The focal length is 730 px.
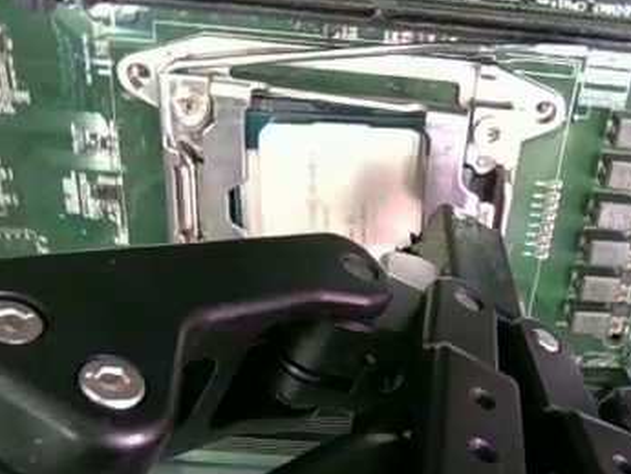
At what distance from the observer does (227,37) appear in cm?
16.8

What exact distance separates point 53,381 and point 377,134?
0.360 ft

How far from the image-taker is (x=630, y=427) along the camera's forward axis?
0.106 meters

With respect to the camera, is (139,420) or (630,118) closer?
(139,420)

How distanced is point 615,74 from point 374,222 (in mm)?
66

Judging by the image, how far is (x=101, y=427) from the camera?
0.068 m

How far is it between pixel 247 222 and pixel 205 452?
0.081m

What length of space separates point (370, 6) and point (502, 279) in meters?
0.067

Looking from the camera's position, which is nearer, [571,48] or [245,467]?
[571,48]

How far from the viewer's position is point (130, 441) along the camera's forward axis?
69 mm

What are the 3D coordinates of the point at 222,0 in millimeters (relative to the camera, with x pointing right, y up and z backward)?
(-20, 51, -165)

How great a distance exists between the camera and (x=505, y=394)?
92 millimetres

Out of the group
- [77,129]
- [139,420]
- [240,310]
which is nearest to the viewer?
[139,420]

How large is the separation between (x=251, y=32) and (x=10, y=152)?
68 millimetres

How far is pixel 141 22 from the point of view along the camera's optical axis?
170 millimetres

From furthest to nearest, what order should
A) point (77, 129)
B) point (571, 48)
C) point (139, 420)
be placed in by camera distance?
point (77, 129) → point (571, 48) → point (139, 420)

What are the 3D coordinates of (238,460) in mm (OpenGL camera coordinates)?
(-23, -68, -221)

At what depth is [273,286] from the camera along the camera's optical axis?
99 mm

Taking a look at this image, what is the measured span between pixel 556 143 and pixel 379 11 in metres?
0.052

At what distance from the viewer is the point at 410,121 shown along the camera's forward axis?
0.168m

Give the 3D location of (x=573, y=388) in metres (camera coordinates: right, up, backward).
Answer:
(0.040, -0.023, -0.107)

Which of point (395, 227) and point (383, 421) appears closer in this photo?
point (383, 421)

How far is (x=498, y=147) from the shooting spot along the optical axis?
16.8cm
